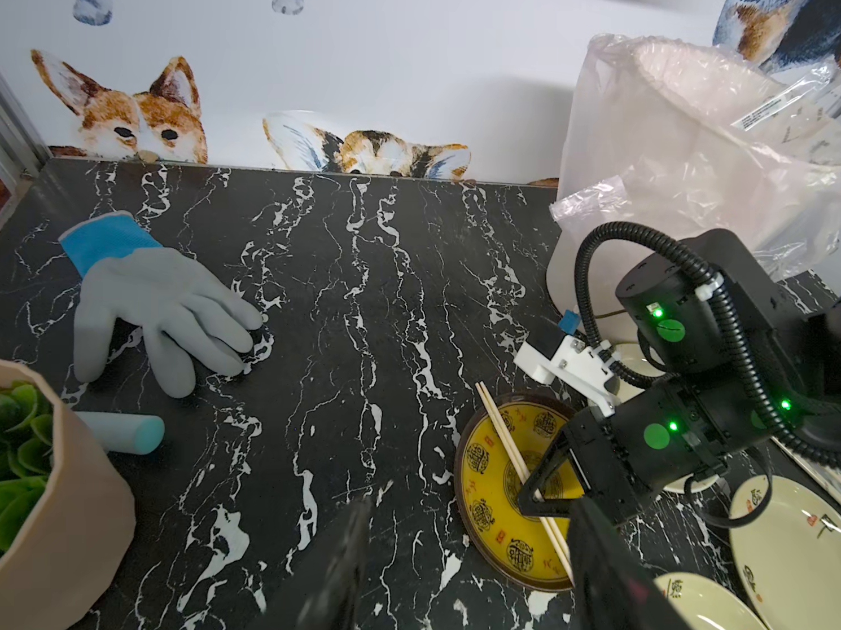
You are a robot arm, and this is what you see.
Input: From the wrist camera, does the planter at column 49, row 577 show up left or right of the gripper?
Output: left
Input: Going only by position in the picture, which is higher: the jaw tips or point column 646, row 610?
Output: the jaw tips
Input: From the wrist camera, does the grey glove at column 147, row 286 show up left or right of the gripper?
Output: left
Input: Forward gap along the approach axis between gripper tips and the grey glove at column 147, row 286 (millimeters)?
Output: approx. 252 mm
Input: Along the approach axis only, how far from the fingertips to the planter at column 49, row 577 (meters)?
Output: approx. 0.052 m
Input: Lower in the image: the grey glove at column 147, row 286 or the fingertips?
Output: the fingertips
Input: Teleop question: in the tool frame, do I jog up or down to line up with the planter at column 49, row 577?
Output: down
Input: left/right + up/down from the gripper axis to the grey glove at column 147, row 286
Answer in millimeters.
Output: left by 295 mm, then down by 53 mm
